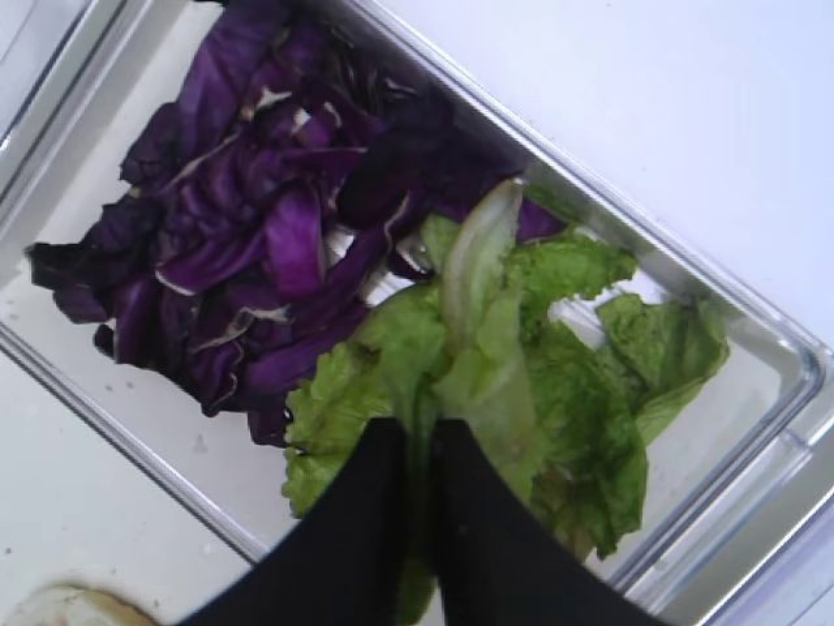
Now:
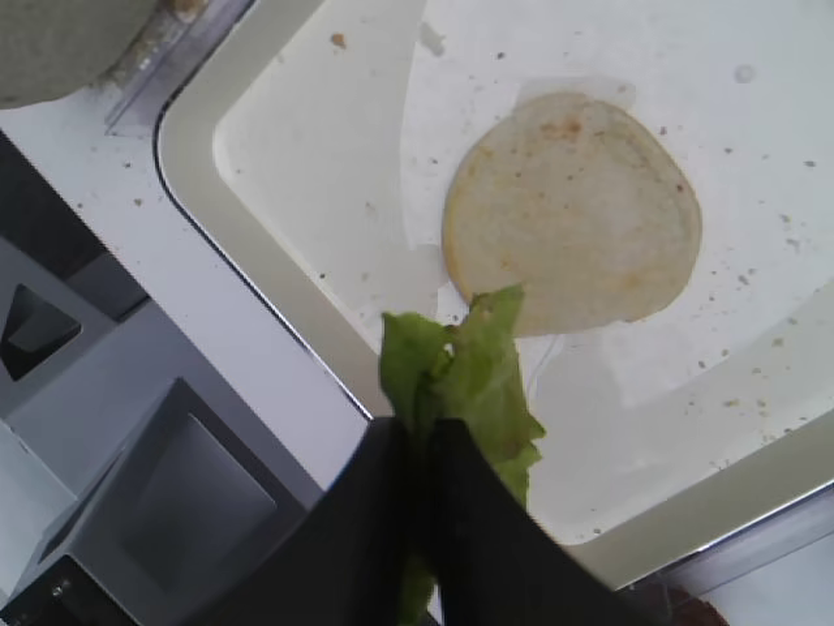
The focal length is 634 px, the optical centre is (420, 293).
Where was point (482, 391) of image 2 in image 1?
moved
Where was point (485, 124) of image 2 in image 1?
out of view
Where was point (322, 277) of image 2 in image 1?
out of view
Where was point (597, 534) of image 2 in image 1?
out of view
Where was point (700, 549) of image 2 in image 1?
out of view
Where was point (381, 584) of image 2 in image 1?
on the gripper
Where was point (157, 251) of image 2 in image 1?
out of view
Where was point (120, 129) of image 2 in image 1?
out of view
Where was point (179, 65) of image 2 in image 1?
out of view
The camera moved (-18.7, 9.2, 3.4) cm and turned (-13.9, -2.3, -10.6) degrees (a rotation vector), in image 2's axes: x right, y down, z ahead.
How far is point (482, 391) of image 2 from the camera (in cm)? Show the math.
In image 1: it moved, so can't triangulate
Estimated depth ≈ 12.3 cm
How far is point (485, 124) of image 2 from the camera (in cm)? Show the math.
In image 1: out of view, so can't triangulate
Estimated depth ≈ 23.5 cm
